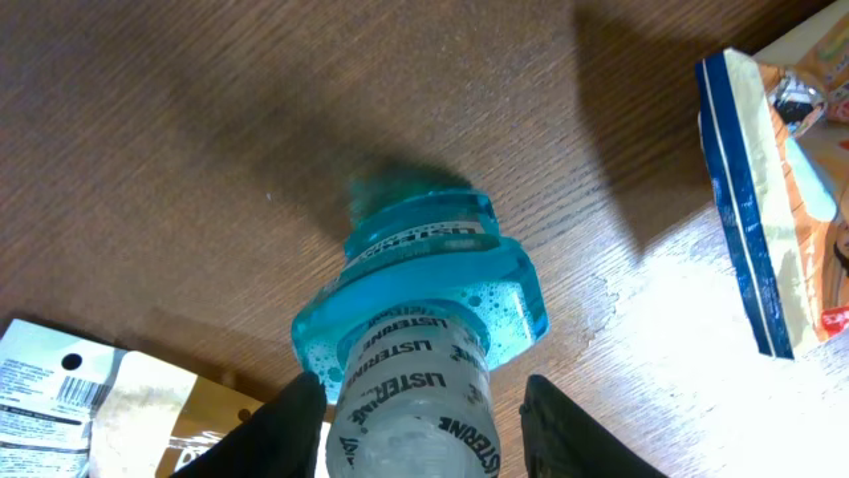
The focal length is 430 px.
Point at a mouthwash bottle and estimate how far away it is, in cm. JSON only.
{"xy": [429, 312], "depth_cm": 10.4}
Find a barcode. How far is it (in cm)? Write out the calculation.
Pixel: (81, 392)
Edge pixels: (59, 388), (103, 398)
Span in pixels = sqrt((103 - 59)^2 + (398 - 388)^2) = 45 px
True span: about 2.5 cm
Depth = focal length * true span / span in pixels = 430 * 2.5 / 45 = 23.9 cm
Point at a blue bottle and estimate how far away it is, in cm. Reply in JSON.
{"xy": [431, 256], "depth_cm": 11.5}
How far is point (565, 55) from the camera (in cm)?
21.8
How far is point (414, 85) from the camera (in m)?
0.223
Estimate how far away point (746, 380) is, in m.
0.265
